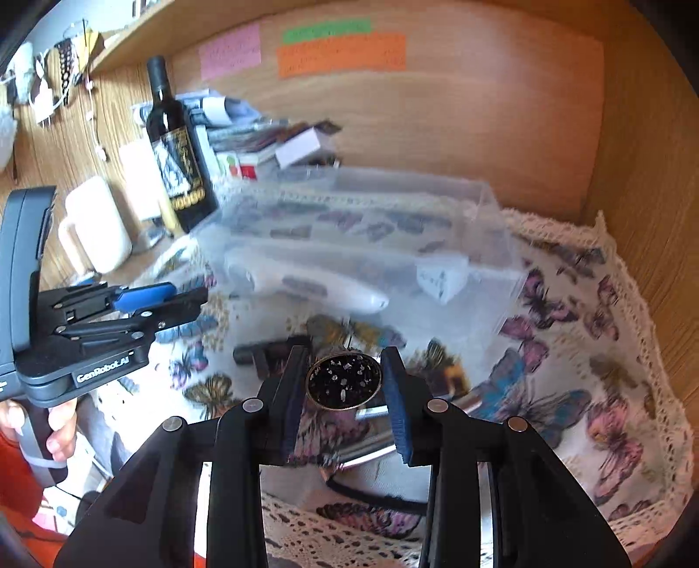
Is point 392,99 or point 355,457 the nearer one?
point 355,457

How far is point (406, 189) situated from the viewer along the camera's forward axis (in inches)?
12.38

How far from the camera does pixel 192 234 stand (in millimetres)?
202

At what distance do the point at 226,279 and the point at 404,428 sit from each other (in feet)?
0.719

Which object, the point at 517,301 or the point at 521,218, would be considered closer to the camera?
the point at 517,301

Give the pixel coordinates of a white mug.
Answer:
[94, 232]

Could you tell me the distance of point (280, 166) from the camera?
1.206 feet

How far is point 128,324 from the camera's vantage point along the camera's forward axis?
0.381 ft

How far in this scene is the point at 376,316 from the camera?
210mm

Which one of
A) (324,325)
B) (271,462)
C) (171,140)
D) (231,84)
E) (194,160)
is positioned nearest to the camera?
(271,462)

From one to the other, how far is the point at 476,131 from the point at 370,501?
0.437 m

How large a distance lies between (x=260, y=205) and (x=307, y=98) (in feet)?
0.646

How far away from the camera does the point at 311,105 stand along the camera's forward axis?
1.188 ft

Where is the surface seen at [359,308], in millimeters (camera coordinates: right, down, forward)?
(13, 15, 210)

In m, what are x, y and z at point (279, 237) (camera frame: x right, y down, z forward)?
(-0.077, -0.062, 0.317)

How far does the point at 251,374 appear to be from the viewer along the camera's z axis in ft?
0.602

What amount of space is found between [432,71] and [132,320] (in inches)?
17.12

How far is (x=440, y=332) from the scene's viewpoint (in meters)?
0.200
